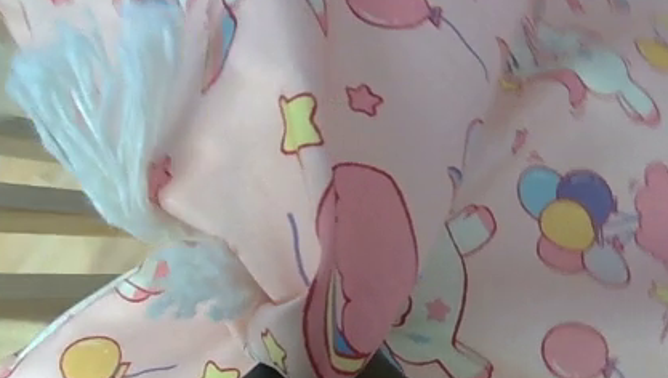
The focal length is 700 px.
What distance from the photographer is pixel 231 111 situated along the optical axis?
0.130 metres

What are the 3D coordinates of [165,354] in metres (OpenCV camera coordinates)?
(-0.031, 0.031, 0.127)

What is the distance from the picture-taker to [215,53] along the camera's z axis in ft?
0.446

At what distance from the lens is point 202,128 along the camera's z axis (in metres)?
0.131

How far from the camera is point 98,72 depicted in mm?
133

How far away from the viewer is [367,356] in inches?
4.33

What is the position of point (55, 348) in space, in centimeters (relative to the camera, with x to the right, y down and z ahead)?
(-5.3, 3.0, 13.0)

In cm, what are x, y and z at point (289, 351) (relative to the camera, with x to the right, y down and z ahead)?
(-0.7, 2.5, 10.3)

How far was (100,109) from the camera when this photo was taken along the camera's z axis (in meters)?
0.130

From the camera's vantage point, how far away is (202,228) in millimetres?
125

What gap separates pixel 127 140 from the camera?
12.7 centimetres

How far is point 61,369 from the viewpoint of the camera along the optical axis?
5.03 inches
